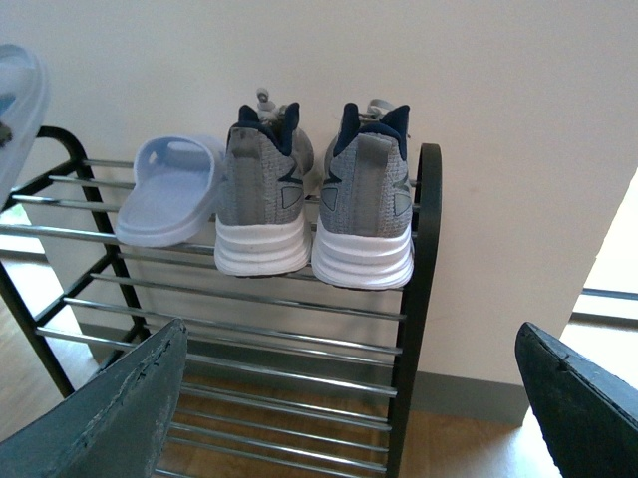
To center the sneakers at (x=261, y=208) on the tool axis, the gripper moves 0.052 m to the left and 0.058 m down.
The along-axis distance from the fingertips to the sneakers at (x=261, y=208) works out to 0.198 m.
